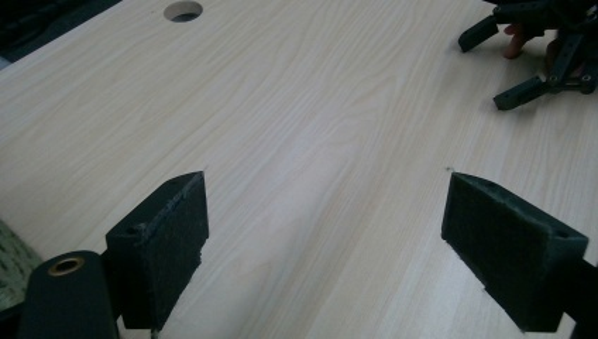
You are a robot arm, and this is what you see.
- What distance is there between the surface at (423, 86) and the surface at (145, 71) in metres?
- ~0.30 metres
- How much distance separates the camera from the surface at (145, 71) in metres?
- ~0.33 metres
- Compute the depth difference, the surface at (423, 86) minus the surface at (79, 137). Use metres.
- ~0.05 metres
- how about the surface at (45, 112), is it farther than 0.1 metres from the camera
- Yes
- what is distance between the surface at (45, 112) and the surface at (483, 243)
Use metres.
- ~0.38 metres
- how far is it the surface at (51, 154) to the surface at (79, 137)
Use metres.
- ~0.03 metres
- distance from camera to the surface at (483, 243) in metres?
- ~0.08 metres
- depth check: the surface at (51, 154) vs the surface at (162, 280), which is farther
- The surface at (51, 154)
